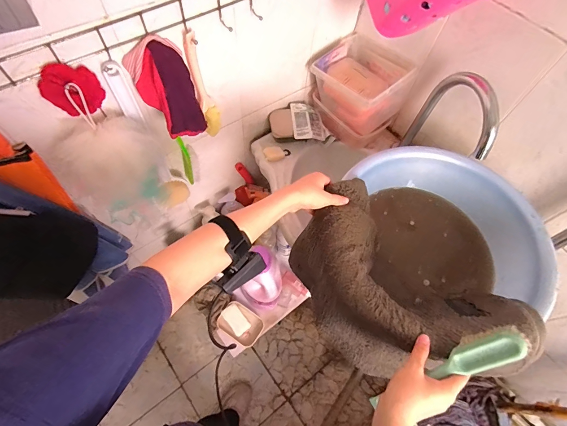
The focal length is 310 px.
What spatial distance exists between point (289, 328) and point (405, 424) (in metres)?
0.973

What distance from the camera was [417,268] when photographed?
0.598 metres

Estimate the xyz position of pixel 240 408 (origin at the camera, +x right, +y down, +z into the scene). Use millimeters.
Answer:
(-158, 719, 1140)

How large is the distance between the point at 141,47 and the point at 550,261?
726 millimetres

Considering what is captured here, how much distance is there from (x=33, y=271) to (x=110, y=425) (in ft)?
2.493

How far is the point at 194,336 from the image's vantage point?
1219 mm

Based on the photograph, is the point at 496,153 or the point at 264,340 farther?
the point at 264,340

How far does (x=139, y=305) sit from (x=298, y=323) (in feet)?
3.665

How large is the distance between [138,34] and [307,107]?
17.14 inches

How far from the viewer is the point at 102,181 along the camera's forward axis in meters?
0.485

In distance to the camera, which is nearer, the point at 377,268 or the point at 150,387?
the point at 377,268

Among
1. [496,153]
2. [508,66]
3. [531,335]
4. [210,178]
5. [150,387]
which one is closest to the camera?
[531,335]

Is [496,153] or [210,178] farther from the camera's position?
[210,178]

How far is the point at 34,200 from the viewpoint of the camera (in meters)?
0.513

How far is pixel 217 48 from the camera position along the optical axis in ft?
1.765

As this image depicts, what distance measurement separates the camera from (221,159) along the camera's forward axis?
787mm

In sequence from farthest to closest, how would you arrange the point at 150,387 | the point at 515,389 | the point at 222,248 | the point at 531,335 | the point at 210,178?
the point at 150,387, the point at 515,389, the point at 210,178, the point at 531,335, the point at 222,248

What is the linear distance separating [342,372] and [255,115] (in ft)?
3.440

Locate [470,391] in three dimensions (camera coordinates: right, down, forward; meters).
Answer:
(0.601, 0.574, 0.994)

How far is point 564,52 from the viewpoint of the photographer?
1.546ft

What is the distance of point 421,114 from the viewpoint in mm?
681

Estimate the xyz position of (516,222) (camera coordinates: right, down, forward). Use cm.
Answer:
(43.4, 1.8, 57.6)

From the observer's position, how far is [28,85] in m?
0.402
